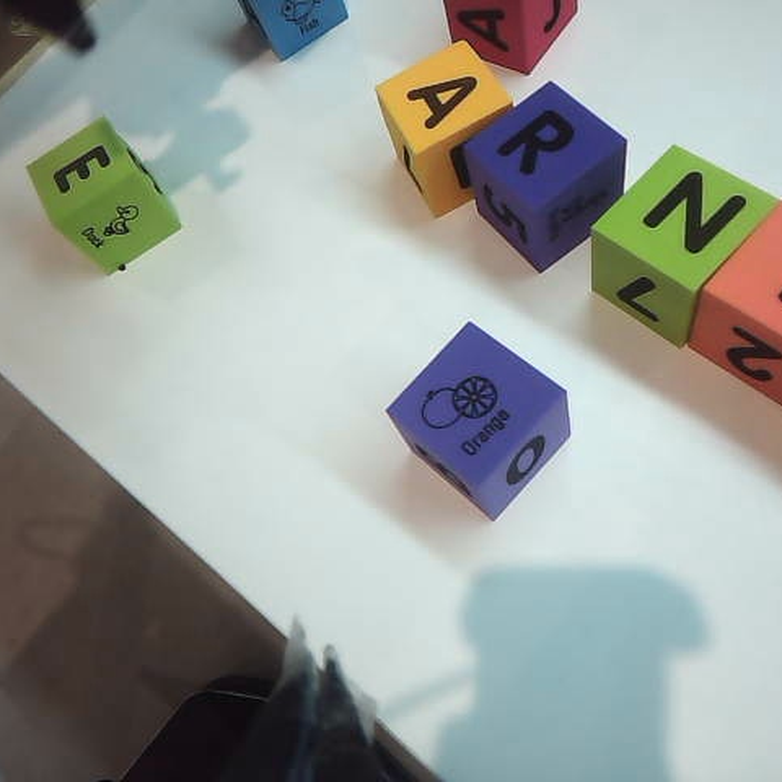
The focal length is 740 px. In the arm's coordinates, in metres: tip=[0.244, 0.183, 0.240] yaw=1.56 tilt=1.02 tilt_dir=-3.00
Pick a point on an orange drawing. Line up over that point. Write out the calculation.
Orange drawing: at (474, 395)
Spot straight below the gripper: (504, 730)
Gap right in the picture ≈ 0.001 m
Gap up in the picture ≈ 0.119 m
Picture right, in the arm's axes = (cos(yaw), sin(yaw)) = (cos(1.56), sin(1.56)) = (0.011, 1.000)
Picture up, in the arm's axes = (-sin(yaw), cos(yaw)) = (-1.000, 0.011)
Move = gap right * picture right + gap up * picture up = 0.001 * (0.011, 1.000) + 0.119 * (-1.000, 0.011) = (-0.119, 0.002) m
Target = tip + move = (0.244, 0.183) + (-0.119, 0.002) = (0.125, 0.185) m
Distance to move = sqrt((-0.119)^2 + 0.002^2) = 0.119 m
Already lined up (within 0.02 m)? 0.119 >= 0.02, so no
